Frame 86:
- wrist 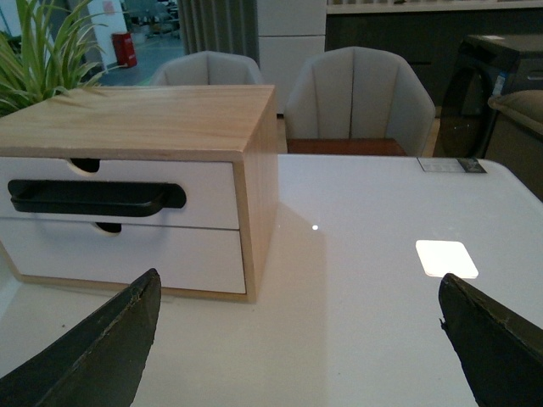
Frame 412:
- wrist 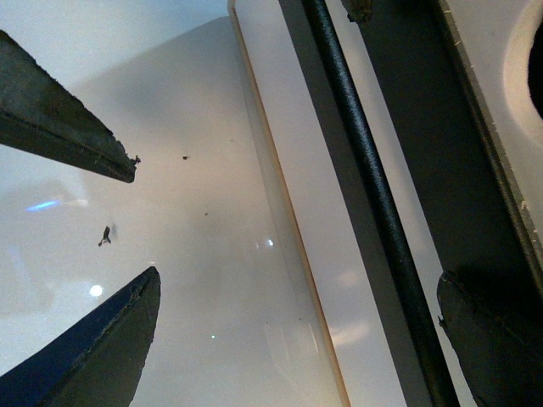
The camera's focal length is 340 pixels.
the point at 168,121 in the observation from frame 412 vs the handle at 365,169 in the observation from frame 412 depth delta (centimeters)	14.6
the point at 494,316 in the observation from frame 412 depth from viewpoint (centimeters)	7.8
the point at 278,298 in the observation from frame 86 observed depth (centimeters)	44.9
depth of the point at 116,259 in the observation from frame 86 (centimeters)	41.6
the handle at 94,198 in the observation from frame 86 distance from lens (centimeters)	34.3
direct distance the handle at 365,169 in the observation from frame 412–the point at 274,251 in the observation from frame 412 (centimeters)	15.8
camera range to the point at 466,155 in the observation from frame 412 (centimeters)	8.1
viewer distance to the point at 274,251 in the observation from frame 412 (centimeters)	23.5
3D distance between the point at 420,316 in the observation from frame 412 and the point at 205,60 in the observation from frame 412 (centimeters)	22.0
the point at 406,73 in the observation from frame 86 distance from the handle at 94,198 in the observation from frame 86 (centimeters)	102.7
